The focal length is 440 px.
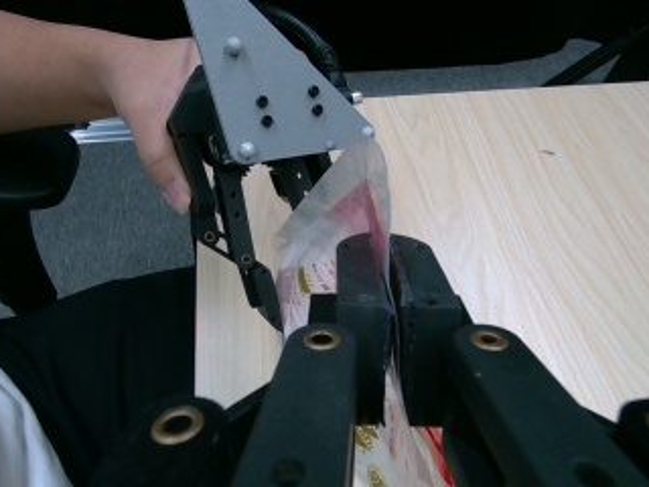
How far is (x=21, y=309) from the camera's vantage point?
54.4 centimetres

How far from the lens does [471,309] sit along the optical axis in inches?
14.68

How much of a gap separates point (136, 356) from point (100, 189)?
0.940 meters

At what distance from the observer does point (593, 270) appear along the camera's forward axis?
1.295 feet

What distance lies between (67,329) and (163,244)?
722 mm

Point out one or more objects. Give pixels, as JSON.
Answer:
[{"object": "bag", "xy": [337, 214]}]

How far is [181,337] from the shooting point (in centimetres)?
42.8

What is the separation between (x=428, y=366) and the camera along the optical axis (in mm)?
77

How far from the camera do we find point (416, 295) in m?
0.079

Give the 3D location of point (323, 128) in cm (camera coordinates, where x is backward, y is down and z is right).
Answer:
(-17.5, -4.6, 0.0)

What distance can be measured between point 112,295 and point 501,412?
1.536 feet

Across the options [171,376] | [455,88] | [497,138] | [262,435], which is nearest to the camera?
[262,435]

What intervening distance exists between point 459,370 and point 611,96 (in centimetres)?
60.9

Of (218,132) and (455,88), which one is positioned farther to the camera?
(455,88)

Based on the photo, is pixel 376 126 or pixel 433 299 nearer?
pixel 433 299

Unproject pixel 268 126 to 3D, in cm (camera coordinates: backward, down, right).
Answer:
(-16.7, -4.4, -2.1)

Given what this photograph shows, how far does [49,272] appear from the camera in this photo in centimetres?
108.0

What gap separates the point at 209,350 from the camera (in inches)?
13.86
